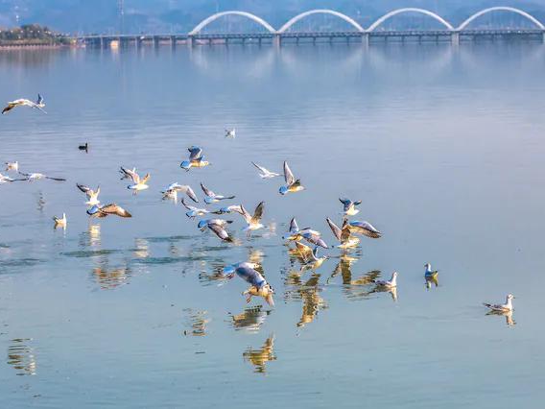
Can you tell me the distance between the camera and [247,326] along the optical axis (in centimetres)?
1266

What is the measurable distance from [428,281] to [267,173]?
4827 mm

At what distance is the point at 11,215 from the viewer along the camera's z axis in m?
18.9

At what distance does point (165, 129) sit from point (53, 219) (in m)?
14.8

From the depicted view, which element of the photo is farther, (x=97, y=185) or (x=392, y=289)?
(x=97, y=185)

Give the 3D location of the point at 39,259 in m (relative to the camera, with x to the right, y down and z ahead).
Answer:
(-2.75, 0.65, 15.80)

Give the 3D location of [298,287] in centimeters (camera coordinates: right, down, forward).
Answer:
(28, 88, 1414)

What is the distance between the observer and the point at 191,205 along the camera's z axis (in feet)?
61.3

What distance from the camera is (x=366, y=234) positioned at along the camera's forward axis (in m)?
15.3

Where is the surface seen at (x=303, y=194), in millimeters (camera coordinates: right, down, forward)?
(466, -151, 19999)

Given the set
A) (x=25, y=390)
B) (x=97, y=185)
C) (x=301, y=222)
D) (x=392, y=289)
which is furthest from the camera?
(x=97, y=185)

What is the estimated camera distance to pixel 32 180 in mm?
21761

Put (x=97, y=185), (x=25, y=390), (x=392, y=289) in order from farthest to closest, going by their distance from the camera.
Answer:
(x=97, y=185) → (x=392, y=289) → (x=25, y=390)

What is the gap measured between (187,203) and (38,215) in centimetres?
210

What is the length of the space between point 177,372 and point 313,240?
3.61 metres

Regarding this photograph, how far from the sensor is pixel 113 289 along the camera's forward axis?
562 inches

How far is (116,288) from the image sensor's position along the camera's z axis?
14.3 m

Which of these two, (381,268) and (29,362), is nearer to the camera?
(29,362)

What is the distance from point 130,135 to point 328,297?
17918mm

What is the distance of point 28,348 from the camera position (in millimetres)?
12170

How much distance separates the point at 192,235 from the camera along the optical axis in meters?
17.0

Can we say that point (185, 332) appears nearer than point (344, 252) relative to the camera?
Yes

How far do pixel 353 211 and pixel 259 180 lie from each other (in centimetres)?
573
